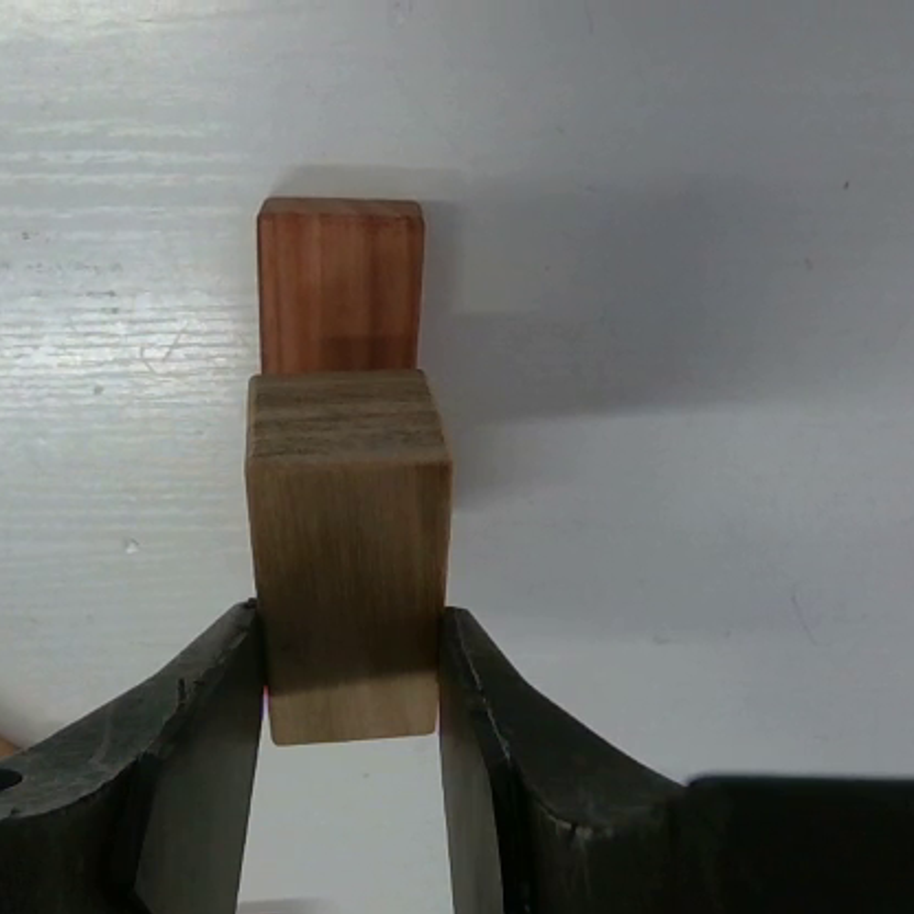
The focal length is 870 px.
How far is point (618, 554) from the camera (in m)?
0.21
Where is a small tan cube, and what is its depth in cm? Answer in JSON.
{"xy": [348, 451], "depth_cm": 12.7}
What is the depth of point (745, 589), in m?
0.21
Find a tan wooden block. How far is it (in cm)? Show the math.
Location: (337, 258)
Edge pixels: (260, 285), (420, 285)
Size in pixels = 420 - 260 = 160 px
Physical size ≈ 2.9 cm
Depth = focal length × physical size / size in pixels = 870 × 2.9 / 160 = 15.8 cm
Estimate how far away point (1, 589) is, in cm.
20.8
